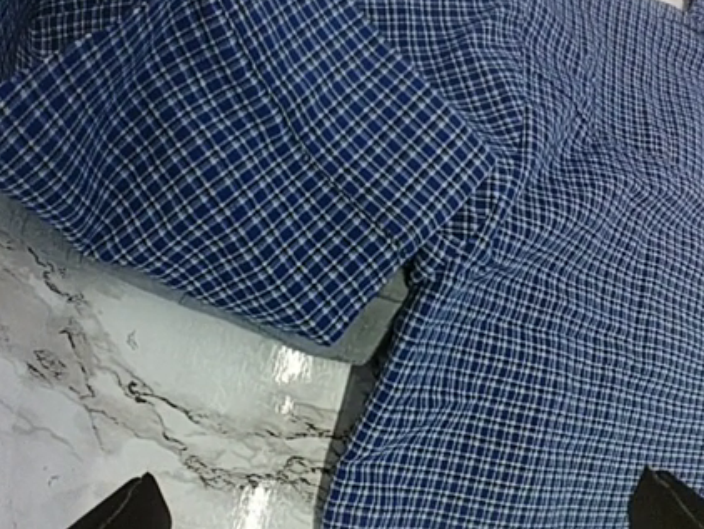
range to point (482, 50):
0.24 meters
camera-to-point (296, 94) distance:
0.17 meters
point (37, 524) or point (399, 498) farther away:
point (399, 498)
point (544, 516) rearward offset from point (304, 97):
0.06 meters
line length point (544, 516) to point (296, 94):
0.22 meters
camera range to point (54, 115):
0.12 meters
est. distance point (482, 50) to point (37, 524):
0.28 meters
